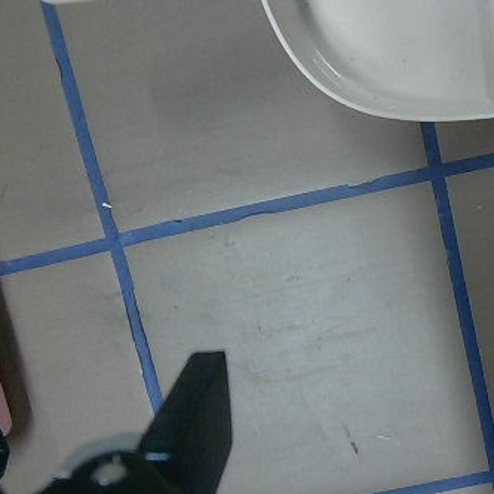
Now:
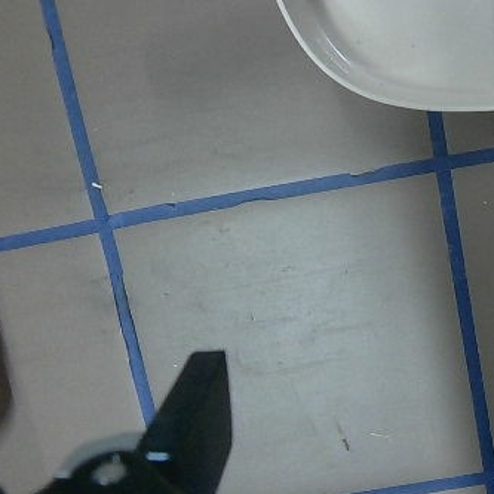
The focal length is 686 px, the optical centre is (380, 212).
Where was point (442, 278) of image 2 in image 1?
[441, 282]
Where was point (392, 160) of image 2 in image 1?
[388, 171]
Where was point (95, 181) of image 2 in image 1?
[105, 201]
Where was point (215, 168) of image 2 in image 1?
[219, 184]
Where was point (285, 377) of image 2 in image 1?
[293, 384]
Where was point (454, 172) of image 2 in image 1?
[449, 180]
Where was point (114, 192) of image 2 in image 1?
[124, 211]
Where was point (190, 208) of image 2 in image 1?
[196, 223]
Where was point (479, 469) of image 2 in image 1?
[486, 468]
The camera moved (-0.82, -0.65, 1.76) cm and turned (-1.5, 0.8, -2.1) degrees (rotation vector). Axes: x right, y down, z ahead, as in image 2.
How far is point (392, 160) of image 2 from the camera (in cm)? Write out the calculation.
Match in image 1: (388, 171)
Lens distortion: small
Corrected for the turn = (388, 171) rotated by (1.5, -0.8, 2.1) degrees = (380, 153)
Disparity in x = 380 - 392 = -12 px
Pixels from centre = 380 - 380 = 0 px
Depth = (focal length × move right - pixels from centre × move ahead) / disparity = (686 × (-0.82) - 0 × 1.76) / (-12) = (-562.52 - 0) / (-12) = -562.52 / (-12) = 46.9 cm
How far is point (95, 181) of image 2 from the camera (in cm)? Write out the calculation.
Match in image 1: (105, 201)
Lens distortion: small
Corrected for the turn = (105, 201) rotated by (1.5, -0.8, 2.1) degrees = (94, 173)
Disparity in y = 173 - 181 = -8 px, too small to triangulate
Depth by eye ≈ 46.7 cm
